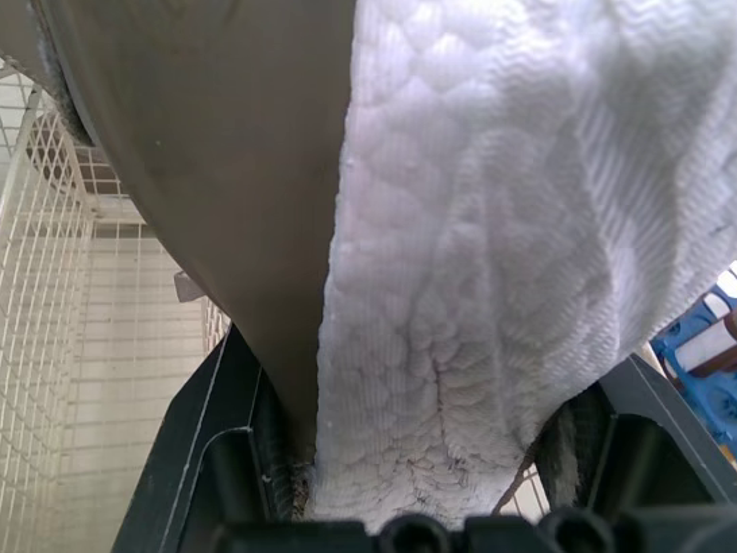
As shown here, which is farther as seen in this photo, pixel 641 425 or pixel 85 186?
pixel 85 186

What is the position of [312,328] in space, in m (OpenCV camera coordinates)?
(-0.007, 0.006, 0.063)

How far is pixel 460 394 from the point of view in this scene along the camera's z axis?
0.065m

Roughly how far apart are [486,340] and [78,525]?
27.3 centimetres

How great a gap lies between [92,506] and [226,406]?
24.8 cm

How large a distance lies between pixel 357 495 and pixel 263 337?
3.1 centimetres

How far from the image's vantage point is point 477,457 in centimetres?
7.5

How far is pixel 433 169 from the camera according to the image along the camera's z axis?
61 mm

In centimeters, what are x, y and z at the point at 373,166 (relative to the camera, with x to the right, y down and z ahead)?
(0.0, -1.3, 6.1)

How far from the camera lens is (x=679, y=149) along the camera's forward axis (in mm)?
62

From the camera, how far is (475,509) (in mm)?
86

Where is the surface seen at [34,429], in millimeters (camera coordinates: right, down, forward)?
(-174, 80, 269)

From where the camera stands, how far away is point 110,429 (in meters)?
0.281

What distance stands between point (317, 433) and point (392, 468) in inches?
0.52

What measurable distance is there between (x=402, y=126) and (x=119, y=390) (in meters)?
0.287

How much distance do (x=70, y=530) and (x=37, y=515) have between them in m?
0.018

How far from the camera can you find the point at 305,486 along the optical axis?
8.0 centimetres

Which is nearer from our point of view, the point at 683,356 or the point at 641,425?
the point at 641,425

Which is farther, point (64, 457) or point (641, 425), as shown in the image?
point (64, 457)

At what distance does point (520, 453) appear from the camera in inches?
2.98

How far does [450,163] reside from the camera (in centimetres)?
6.1
